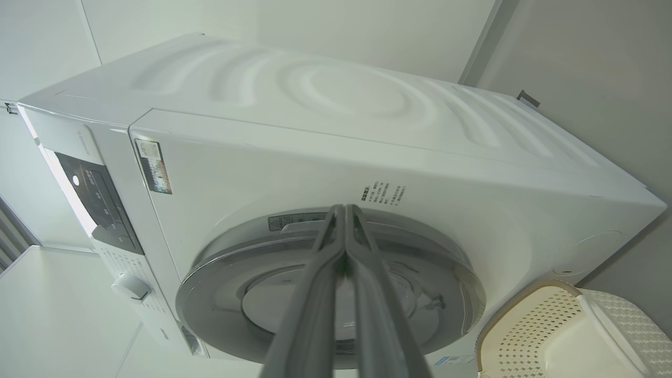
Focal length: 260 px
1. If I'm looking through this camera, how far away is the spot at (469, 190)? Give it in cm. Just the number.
26.2
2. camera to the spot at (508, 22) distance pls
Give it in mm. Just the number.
651
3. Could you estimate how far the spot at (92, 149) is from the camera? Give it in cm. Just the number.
24.8
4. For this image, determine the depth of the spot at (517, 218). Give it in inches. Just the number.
11.3
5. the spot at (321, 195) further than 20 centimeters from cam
Yes.
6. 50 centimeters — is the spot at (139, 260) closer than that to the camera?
Yes.
